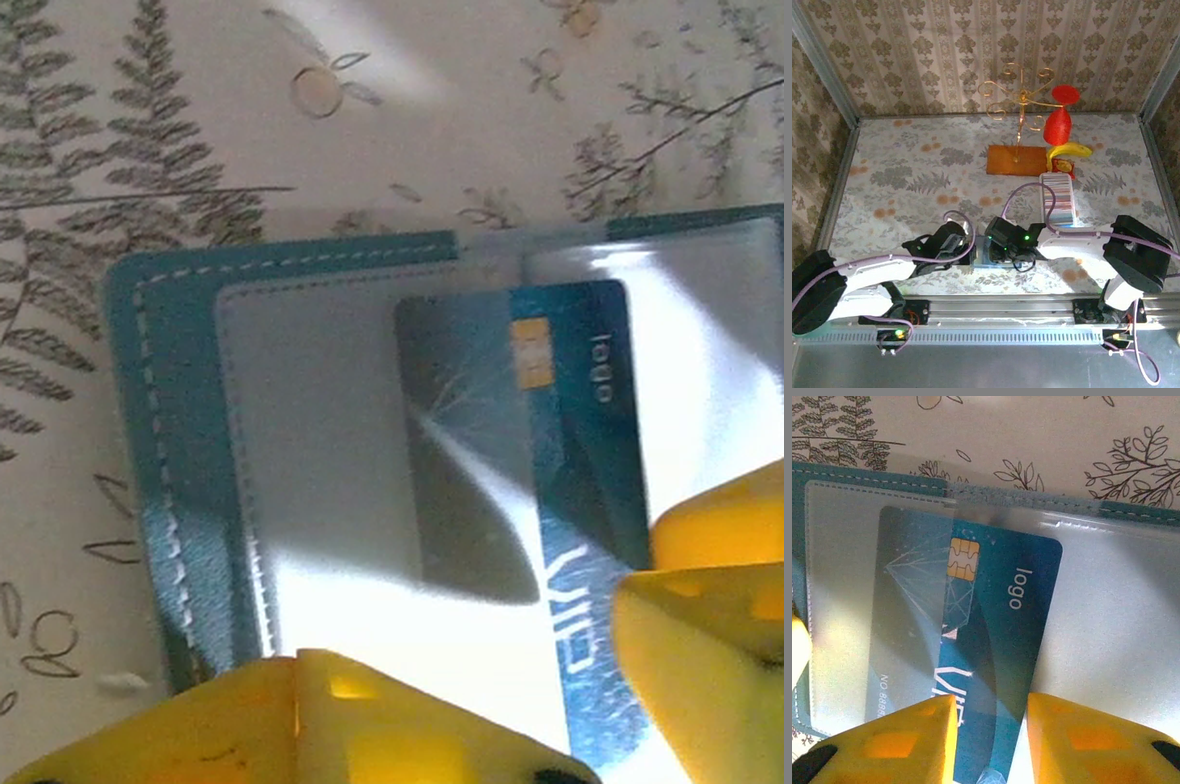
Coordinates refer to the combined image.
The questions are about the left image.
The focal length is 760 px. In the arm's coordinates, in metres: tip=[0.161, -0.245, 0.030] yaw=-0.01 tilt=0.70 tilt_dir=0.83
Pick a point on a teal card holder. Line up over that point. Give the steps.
Teal card holder: at (165, 455)
Going straight down, the gripper lands at: (239, 659)
Gap right in the picture ≈ -0.013 m
Gap up in the picture ≈ 0.029 m
Picture right, in the arm's axes = (cos(yaw), sin(yaw)) = (cos(-0.01), sin(-0.01)) = (1.000, -0.010)
Picture up, in the arm's axes = (-sin(yaw), cos(yaw)) = (0.010, 1.000)
Move = gap right · picture right + gap up · picture up = -0.013 · (1.000, -0.010) + 0.029 · (0.010, 1.000) = (-0.013, 0.029) m
New position = tip + move = (0.161, -0.245) + (-0.013, 0.029) = (0.148, -0.216) m
Distance to move = √((-0.013)² + 0.029²) = 0.032 m
Lined up to begin with (within 0.02 m)? 0.032 ≥ 0.02, so no
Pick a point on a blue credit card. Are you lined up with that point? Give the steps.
Blue credit card: at (519, 432)
Going straight down, the gripper lands at: (239, 659)
Gap right in the picture ≈ 0.044 m
Gap up in the picture ≈ 0.032 m
Picture right, in the arm's axes = (cos(yaw), sin(yaw)) = (cos(-0.01), sin(-0.01)) = (1.000, -0.010)
Picture up, in the arm's axes = (-sin(yaw), cos(yaw)) = (0.010, 1.000)
Move = gap right · picture right + gap up · picture up = 0.044 · (1.000, -0.010) + 0.032 · (0.010, 1.000) = (0.044, 0.032) m
New position = tip + move = (0.161, -0.245) + (0.044, 0.032) = (0.205, -0.213) m
Distance to move = √(0.044² + 0.032²) = 0.054 m
Lined up (within 0.02 m)? 0.054 ≥ 0.02, so no
